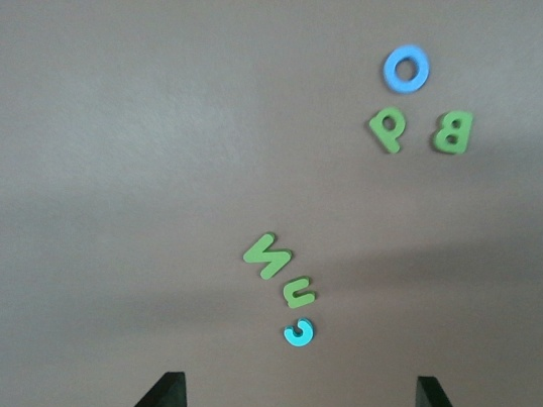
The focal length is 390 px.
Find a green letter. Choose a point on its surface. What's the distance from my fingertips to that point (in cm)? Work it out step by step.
Where the fingertips would meet: at (301, 394), depth: about 16.4 cm
Green letter: at (451, 136), depth: about 31.3 cm
Ahead = object depth - fingertip depth = 31.3 - 16.4 = 14.9 cm
Right of the fingertips: about 11.1 cm
Down from the fingertips: about -15.0 cm
Total distance = sqrt(ahead^2 + right^2 + down^2) = sqrt(14.9^2 + 11.1^2 + (-15.0)^2) = 23.9 cm
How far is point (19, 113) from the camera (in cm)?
30.9
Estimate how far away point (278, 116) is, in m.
0.311
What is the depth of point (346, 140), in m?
0.316
